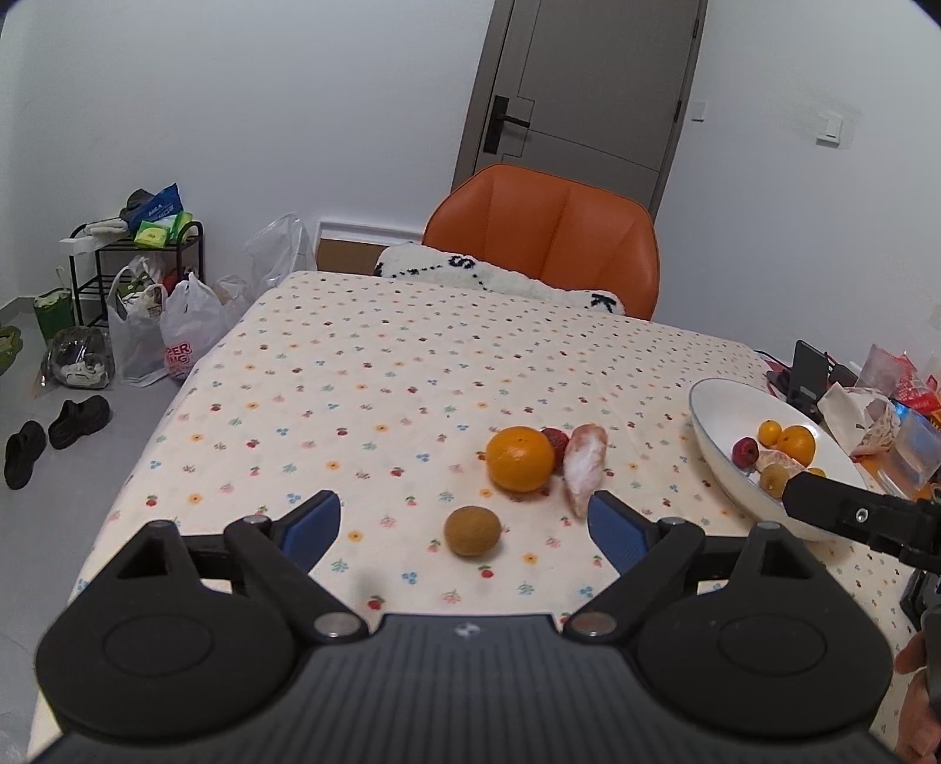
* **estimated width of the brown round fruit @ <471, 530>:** 0.029 m
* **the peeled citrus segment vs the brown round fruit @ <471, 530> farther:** The peeled citrus segment
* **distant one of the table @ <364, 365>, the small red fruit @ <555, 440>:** The table
